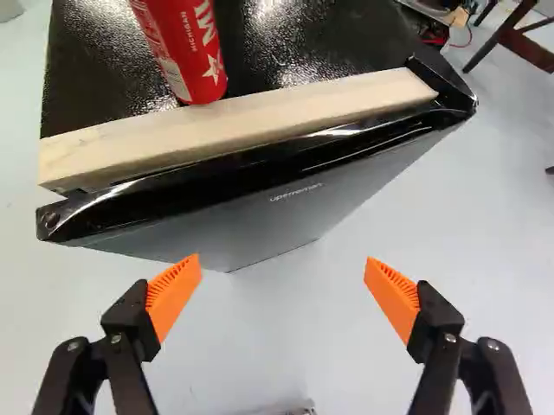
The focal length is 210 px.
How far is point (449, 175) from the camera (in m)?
1.205
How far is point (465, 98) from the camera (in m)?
0.238
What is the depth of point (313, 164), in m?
0.242
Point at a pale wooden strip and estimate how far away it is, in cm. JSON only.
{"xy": [235, 125], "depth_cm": 21.3}
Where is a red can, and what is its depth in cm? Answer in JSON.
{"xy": [186, 52], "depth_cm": 16.8}
